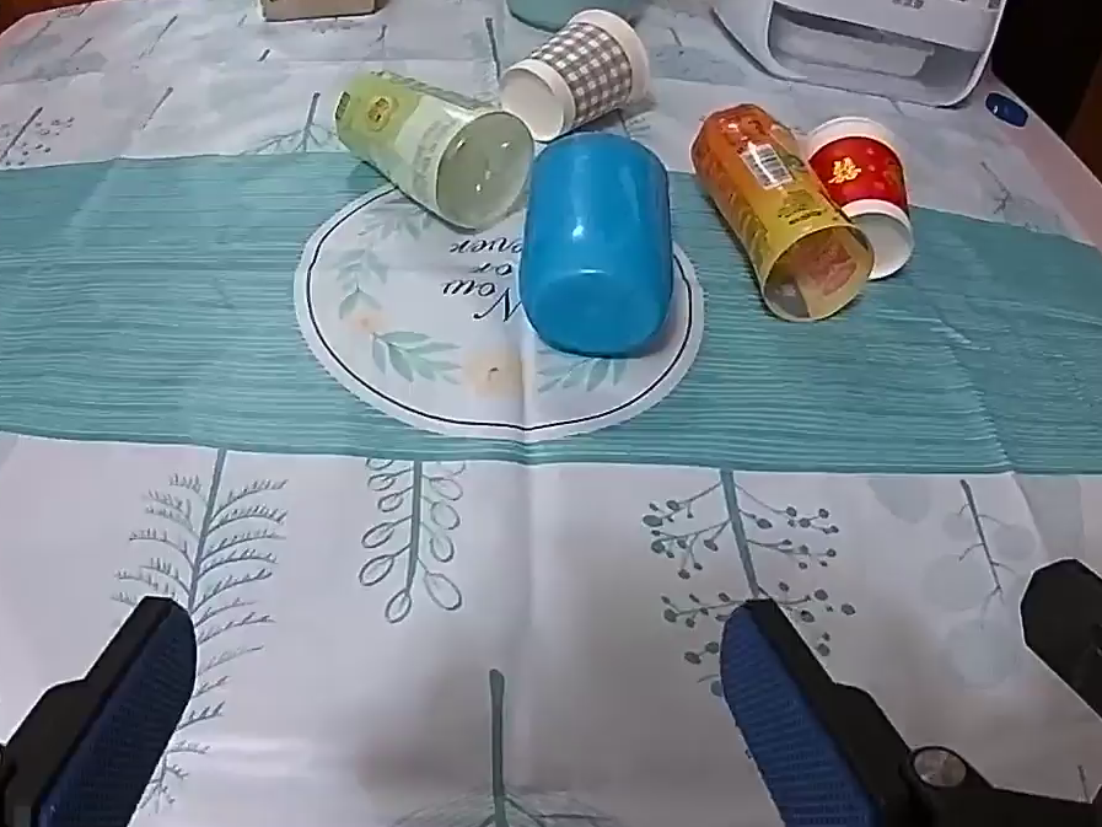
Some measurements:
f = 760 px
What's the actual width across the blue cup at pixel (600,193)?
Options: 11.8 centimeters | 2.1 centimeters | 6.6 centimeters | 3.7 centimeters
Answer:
6.6 centimeters
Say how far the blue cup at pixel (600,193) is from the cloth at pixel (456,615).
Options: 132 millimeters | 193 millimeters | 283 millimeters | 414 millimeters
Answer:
193 millimeters
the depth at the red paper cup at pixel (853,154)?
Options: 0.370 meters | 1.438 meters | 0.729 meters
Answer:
0.370 meters
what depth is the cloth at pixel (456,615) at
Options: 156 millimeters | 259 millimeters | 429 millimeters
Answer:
259 millimeters
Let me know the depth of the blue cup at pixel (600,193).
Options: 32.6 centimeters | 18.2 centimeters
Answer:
32.6 centimeters
